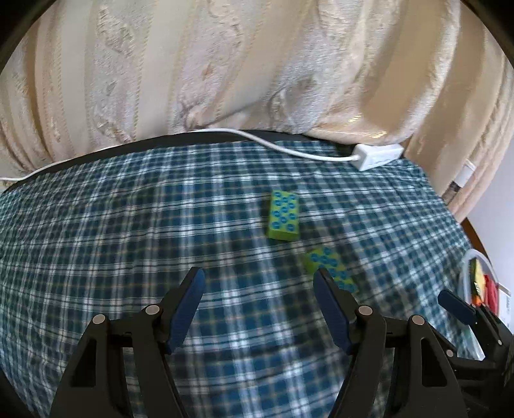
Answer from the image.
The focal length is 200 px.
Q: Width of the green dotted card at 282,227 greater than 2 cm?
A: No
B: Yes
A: B
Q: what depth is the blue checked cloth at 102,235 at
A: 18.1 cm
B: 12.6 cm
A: A
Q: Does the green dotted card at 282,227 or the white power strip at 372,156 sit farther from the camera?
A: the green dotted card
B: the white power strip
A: B
